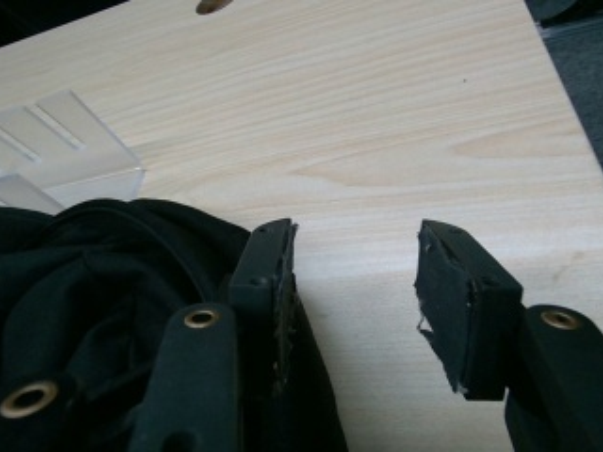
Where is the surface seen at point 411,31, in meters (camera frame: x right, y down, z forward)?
(0.076, -0.134, 0.276)

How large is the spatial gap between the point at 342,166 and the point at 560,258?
117 millimetres

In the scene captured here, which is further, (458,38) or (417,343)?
(458,38)

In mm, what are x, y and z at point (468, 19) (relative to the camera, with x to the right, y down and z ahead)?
(110, -135, 262)

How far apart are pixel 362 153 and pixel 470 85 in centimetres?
7.3

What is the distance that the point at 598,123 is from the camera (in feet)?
2.768

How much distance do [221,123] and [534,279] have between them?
0.730 ft

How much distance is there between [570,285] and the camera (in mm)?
153

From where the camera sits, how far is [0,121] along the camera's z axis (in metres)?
0.270

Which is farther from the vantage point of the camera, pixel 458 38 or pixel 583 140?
pixel 458 38

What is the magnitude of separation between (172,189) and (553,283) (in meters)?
0.222

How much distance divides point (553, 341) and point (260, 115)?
0.248 m

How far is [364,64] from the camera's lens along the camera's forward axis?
0.274 meters

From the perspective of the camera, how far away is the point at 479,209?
7.26 inches

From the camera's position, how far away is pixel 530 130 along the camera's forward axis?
0.648 feet

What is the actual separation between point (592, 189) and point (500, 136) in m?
0.050

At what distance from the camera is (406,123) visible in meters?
0.230

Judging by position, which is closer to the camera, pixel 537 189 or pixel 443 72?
pixel 537 189

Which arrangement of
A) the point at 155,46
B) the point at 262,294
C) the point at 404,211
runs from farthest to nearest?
the point at 155,46 → the point at 404,211 → the point at 262,294

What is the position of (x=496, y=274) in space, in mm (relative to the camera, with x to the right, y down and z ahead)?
(36, 9, 73)

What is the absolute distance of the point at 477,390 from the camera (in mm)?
73

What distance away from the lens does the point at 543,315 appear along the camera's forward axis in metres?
0.068

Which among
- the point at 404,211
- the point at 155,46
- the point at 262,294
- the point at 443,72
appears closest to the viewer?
the point at 262,294
